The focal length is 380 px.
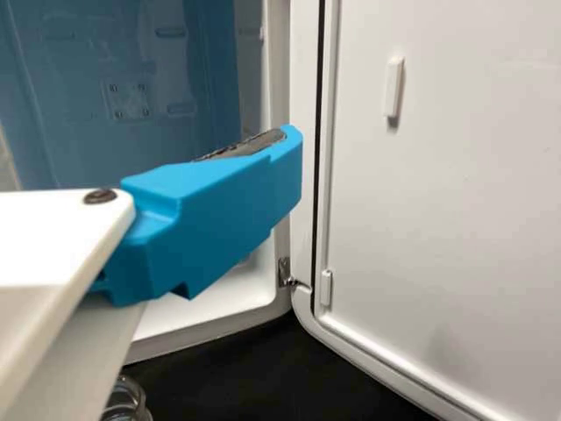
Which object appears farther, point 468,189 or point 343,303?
point 343,303

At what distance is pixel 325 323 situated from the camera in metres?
0.351

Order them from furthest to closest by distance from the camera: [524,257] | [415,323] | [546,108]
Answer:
[415,323], [524,257], [546,108]

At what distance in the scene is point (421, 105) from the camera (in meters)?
0.238

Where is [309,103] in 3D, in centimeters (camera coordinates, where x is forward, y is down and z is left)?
(29.8, -8.4, -2.6)

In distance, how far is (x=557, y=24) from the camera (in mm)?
181

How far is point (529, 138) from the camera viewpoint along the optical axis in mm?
202

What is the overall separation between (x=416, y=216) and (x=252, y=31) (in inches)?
7.72

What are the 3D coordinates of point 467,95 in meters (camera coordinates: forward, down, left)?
(0.218, -0.066, -0.108)

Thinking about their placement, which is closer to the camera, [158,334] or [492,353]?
[492,353]

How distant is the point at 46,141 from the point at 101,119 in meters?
0.065

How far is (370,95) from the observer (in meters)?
0.260

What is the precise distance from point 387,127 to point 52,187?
1.303ft

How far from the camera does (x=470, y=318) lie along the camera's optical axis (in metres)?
0.255

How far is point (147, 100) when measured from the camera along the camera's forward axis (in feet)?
1.498

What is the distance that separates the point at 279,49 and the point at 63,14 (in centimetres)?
25.3

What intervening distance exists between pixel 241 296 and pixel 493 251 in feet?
0.794

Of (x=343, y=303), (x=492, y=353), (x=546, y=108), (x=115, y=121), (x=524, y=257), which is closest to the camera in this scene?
(x=546, y=108)

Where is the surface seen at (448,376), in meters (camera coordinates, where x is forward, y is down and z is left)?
(0.279, 0.120, -0.124)

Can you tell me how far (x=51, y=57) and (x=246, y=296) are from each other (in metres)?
0.326

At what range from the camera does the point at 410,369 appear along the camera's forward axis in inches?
11.80

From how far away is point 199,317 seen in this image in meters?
0.368
